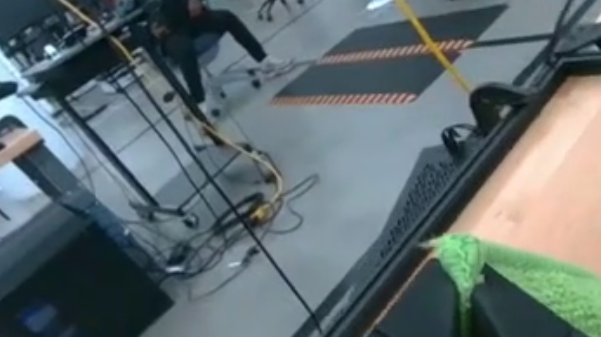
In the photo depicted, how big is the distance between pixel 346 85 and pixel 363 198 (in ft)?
4.592

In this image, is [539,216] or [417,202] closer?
[539,216]

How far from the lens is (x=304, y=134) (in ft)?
11.008

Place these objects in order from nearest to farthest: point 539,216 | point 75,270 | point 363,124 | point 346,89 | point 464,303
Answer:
point 464,303 → point 539,216 → point 75,270 → point 363,124 → point 346,89

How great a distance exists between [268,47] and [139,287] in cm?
328.7

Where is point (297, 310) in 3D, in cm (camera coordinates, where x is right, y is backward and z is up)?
(-0.3, -205.0, -51.2)

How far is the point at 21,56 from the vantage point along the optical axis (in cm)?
253.9

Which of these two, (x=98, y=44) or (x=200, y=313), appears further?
(x=98, y=44)

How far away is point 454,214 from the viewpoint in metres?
0.495

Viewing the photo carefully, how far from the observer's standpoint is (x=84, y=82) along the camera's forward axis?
2716 mm

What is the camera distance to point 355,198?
2.462 m

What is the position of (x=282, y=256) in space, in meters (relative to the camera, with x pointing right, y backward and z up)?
(-0.067, -2.400, -0.369)

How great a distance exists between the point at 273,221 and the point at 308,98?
1.363m

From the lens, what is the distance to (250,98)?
449.4 centimetres

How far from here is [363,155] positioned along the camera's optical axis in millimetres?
2745

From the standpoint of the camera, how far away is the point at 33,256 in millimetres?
2244

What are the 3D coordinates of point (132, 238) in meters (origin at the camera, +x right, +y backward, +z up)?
(-0.700, -2.572, -0.305)

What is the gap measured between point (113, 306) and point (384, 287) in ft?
7.058

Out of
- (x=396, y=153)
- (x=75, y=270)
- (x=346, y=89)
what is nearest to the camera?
(x=75, y=270)

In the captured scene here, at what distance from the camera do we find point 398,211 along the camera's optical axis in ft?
3.507

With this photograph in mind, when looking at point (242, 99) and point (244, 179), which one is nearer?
point (244, 179)

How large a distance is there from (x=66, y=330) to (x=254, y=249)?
2.539 feet

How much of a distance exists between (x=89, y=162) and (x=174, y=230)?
26.18 inches
